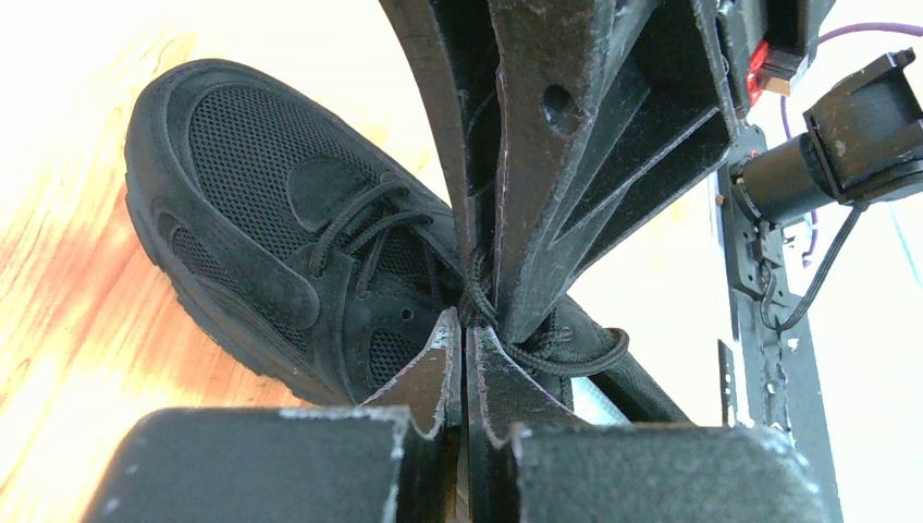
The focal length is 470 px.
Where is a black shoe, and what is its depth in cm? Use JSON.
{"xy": [296, 234], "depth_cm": 15.2}
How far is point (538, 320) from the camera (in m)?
0.13
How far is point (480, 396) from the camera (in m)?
0.08
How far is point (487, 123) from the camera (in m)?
0.10
